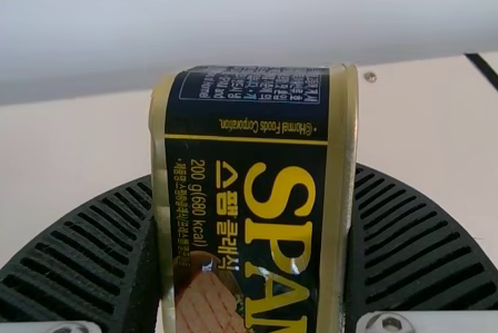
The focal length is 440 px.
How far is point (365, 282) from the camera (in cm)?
8.6
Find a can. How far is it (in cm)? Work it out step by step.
Location: (252, 156)
Endpoints: (157, 228), (347, 232)
Apparent size = √((347 − 157)² + (232 − 228)²) = 190 px
Real size ≈ 4.5 cm
Depth = focal length × real size / apparent size = 440 × 4.5 / 190 = 10.4 cm
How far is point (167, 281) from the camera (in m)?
0.106
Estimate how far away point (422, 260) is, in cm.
8.9
